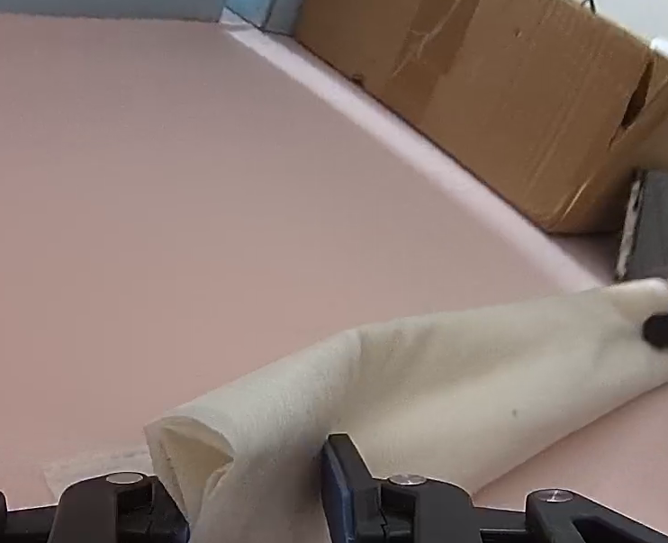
How far does the camera sit from the point at (224, 124) (mm)? 360 millimetres
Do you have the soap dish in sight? No
Give the pixel coordinates of the brown cardboard box. (515, 82)
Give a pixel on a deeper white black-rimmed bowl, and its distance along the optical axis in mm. Not visible
Ranking the point at (374, 160) and the point at (413, 256) by distance from the camera, which comes out farther? The point at (374, 160)
